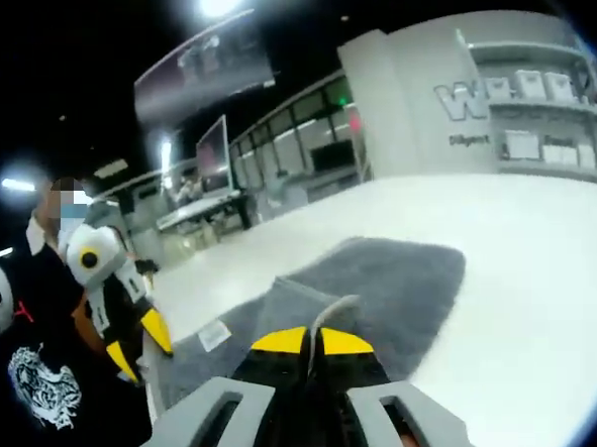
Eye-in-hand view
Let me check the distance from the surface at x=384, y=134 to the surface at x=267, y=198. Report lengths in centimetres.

Approximately 173.5 centimetres

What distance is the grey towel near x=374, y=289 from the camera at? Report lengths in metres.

Approximately 0.228 metres

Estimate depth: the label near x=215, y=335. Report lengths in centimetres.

Approximately 20.8 centimetres

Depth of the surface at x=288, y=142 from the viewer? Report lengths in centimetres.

Approximately 451.6 centimetres

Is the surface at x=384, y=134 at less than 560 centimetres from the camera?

Yes

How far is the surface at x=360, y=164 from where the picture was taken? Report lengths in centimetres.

Approximately 278.3 centimetres

